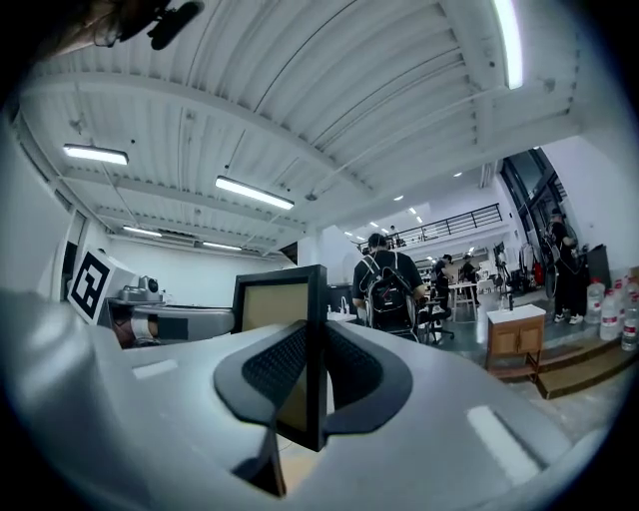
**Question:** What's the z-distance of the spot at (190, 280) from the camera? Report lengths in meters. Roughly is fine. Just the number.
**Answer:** 4.1

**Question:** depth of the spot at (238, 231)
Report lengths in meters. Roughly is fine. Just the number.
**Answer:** 4.1

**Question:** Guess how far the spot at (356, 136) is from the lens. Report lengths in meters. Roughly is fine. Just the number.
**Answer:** 1.5

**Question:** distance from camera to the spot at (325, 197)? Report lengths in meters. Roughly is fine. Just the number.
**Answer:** 2.7

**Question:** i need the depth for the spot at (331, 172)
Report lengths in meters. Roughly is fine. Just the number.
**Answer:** 1.8

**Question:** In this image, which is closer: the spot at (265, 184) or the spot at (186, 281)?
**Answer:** spot at (265, 184)

